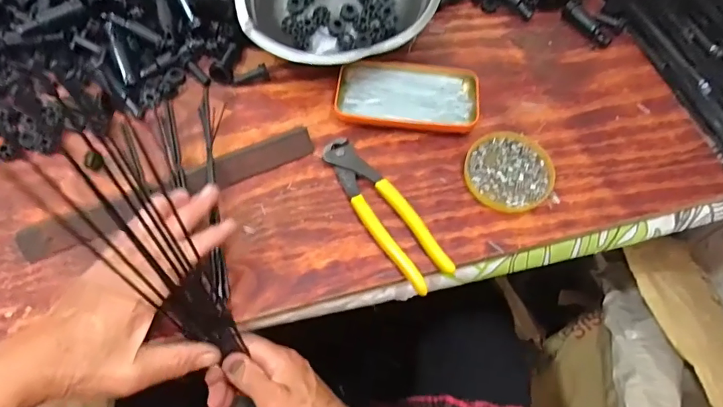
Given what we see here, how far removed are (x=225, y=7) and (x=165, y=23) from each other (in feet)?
0.208

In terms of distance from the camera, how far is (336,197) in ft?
1.463

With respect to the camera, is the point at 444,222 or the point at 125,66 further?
the point at 125,66

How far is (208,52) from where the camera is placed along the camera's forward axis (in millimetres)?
514

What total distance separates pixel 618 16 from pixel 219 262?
536 mm

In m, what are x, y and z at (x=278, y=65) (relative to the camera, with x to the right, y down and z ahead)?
(-0.092, -0.153, 0.524)

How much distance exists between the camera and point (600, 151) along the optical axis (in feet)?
1.583

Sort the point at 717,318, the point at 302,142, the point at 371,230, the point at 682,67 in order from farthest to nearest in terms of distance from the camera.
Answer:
the point at 717,318
the point at 682,67
the point at 302,142
the point at 371,230

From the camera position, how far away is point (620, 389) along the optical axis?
0.571 meters

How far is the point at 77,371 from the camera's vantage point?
30.5 centimetres

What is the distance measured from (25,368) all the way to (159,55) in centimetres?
32.9

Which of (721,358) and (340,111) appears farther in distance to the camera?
(721,358)

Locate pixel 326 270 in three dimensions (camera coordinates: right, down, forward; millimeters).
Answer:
(-30, 59, 414)

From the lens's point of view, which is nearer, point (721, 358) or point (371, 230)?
point (371, 230)

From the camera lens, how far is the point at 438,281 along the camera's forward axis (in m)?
0.437

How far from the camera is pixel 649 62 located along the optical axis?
545 mm

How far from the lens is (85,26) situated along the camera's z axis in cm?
49.3

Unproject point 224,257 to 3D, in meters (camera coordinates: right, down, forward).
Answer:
(-0.119, 0.047, 0.409)

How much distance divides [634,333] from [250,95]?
57.4 centimetres

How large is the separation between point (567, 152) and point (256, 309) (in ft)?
1.116

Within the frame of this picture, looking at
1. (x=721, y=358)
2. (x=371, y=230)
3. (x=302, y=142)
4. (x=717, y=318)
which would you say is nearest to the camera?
(x=371, y=230)

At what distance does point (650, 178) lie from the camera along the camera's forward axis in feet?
1.535

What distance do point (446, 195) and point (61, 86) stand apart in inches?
15.83
